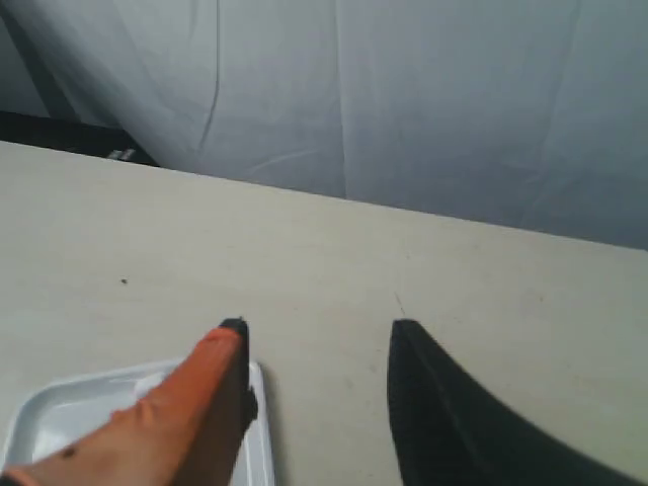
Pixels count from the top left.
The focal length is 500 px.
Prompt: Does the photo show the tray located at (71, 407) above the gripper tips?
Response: No.

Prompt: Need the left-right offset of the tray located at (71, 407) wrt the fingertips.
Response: Left 19.7 centimetres.

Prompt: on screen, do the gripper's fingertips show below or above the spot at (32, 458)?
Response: Above.

